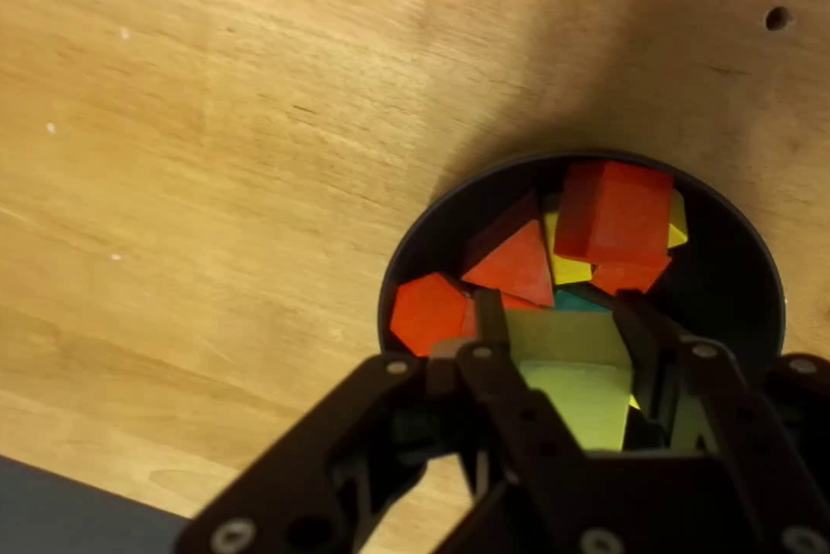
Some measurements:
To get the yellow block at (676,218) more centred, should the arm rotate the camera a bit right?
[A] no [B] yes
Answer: [B]
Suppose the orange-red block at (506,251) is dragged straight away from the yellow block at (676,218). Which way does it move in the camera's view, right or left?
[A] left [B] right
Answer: [A]
